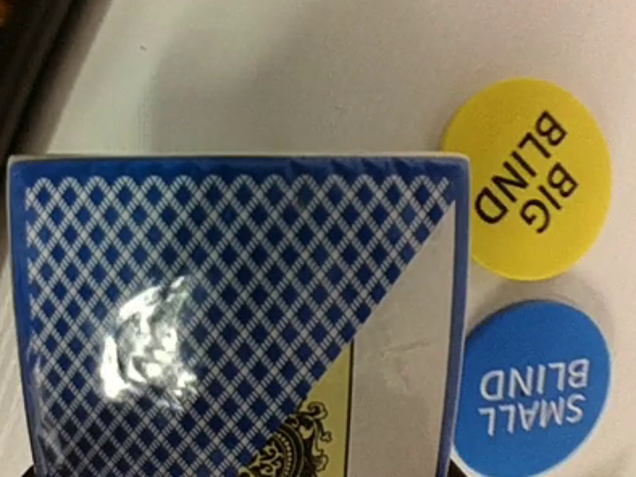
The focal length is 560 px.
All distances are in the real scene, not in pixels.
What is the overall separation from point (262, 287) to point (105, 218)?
0.020m

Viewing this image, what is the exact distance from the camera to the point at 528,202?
0.432 ft

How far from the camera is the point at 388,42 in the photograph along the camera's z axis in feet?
0.424

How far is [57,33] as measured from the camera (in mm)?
98

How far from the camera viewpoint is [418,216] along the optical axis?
0.067m

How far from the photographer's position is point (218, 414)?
65mm

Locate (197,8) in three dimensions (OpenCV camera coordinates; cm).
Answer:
(-2.8, -5.5, 12.3)

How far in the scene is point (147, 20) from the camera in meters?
0.122

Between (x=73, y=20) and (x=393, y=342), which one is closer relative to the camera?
(x=393, y=342)

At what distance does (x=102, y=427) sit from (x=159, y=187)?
0.103ft

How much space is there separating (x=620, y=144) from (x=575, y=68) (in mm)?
24

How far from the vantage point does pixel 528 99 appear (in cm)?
13.0

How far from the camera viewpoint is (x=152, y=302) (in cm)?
6.3

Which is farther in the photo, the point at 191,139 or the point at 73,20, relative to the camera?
the point at 191,139

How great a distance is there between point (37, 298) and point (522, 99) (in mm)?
117

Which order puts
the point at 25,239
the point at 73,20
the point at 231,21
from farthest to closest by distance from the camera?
1. the point at 231,21
2. the point at 73,20
3. the point at 25,239

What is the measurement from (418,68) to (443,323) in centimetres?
8.1

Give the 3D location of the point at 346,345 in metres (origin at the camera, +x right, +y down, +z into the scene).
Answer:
(0.004, 0.013, 0.067)

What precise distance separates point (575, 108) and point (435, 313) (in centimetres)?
9.2

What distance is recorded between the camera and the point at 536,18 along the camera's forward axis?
0.436 ft

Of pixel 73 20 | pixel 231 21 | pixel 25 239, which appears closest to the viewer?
pixel 25 239

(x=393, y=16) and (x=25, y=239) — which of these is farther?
(x=393, y=16)

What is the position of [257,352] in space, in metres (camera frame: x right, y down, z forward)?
(-0.007, 0.014, 0.065)
